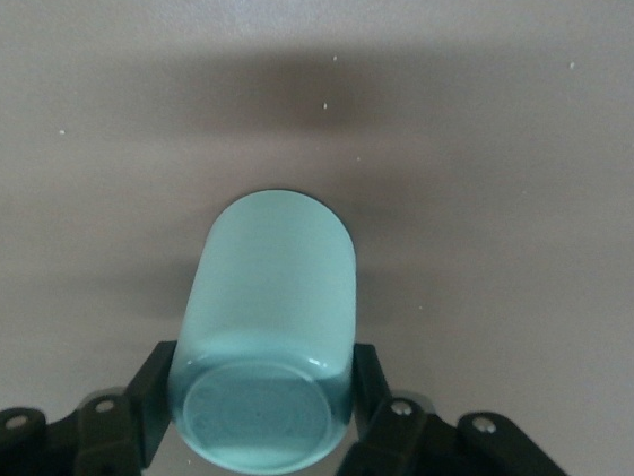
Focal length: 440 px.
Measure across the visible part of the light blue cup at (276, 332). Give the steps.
Real size ≈ 5.4 cm
Endpoints: (182, 328), (354, 336)
Size in the image = √((354 - 182)² + (336 - 328)²) = 172 px
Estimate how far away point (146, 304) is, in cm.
21.3
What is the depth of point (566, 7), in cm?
15.5
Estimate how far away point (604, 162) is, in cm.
17.6
